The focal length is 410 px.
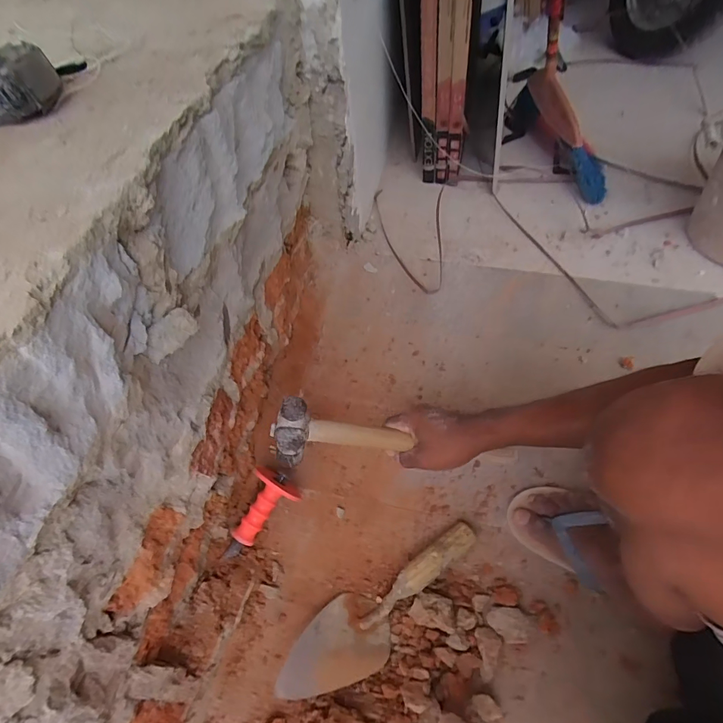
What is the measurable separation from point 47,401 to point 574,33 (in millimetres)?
1727

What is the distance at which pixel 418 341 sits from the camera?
0.719m

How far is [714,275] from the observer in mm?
732

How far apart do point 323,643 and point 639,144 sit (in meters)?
1.471

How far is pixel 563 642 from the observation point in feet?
1.695

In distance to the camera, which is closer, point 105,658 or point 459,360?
point 105,658

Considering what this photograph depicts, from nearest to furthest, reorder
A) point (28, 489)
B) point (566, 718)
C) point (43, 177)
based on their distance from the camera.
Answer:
point (28, 489)
point (43, 177)
point (566, 718)

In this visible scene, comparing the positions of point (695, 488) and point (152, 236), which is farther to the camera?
point (152, 236)

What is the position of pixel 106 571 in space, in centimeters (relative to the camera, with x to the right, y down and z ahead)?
(-23.4, 19.3, 37.9)

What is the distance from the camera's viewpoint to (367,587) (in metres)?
0.555

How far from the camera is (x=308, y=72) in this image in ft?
1.842

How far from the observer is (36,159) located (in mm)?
317

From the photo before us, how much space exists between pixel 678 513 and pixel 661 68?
1561 mm

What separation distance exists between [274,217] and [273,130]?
0.109 meters

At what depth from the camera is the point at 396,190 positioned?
0.918 m

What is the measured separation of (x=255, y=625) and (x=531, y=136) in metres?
1.170

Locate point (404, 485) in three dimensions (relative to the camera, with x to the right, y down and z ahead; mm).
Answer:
(65, 185, 617)

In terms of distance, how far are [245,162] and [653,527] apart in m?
0.483

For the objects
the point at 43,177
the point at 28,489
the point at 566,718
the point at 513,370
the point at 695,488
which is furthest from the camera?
the point at 513,370

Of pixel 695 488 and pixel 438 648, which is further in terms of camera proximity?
pixel 438 648

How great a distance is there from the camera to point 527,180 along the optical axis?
916mm

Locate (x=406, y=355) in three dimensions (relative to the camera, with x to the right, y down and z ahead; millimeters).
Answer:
(78, -11, 712)

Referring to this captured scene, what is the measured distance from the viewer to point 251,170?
475 millimetres
